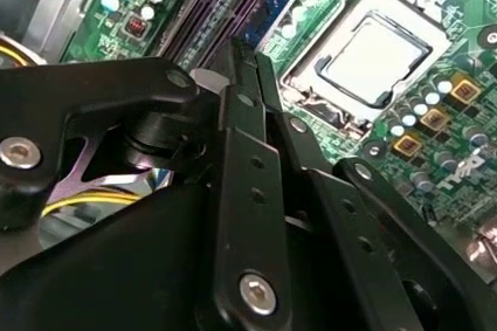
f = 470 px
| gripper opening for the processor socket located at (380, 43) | 6.5 centimeters. |
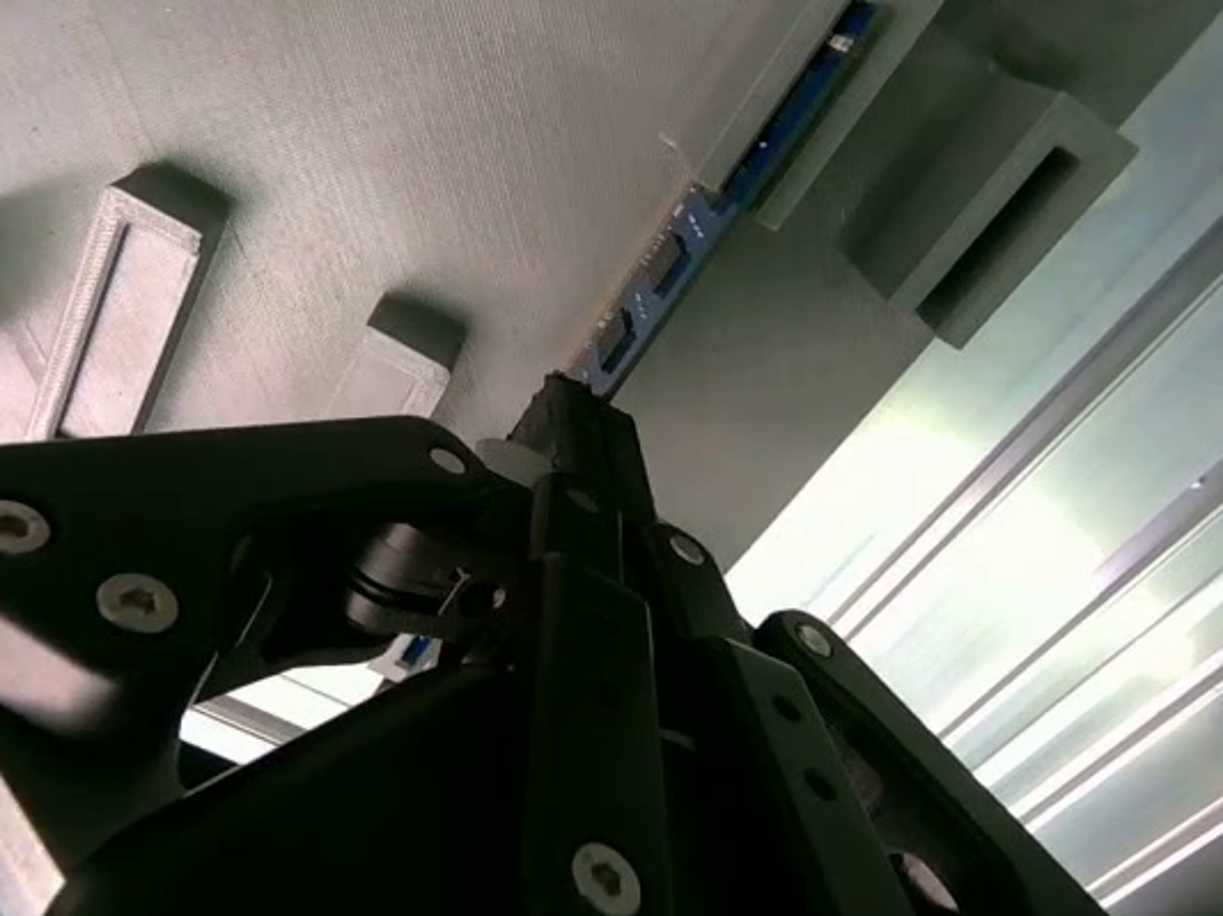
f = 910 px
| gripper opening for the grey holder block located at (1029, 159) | 2.2 centimeters. |
